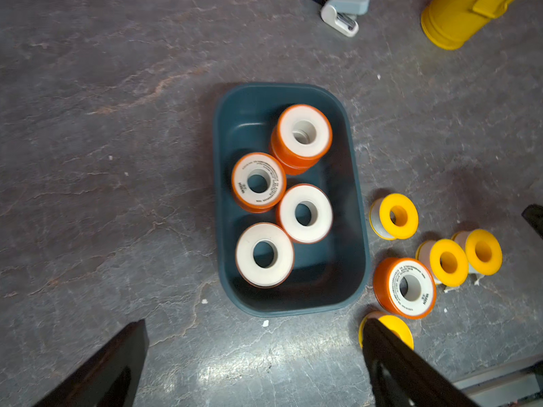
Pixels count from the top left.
[INFO] point (418, 34) depth: 43cm
[INFO] distant one of point (158, 17), point (153, 300): Point (158, 17)
[INFO] point (454, 322) to point (55, 216) depth separation: 9cm
[INFO] point (433, 137) distance from lens: 40cm
[INFO] estimated depth of point (223, 100): 26cm
[INFO] Distance (point (454, 322), point (55, 216)): 54cm
